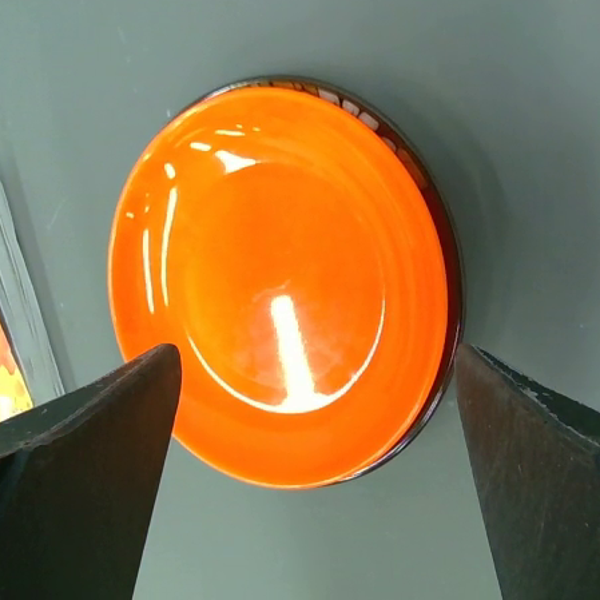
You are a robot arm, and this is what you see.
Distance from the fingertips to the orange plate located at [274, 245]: 65 millimetres.
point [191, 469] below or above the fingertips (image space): Below.
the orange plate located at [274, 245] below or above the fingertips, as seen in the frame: Above.
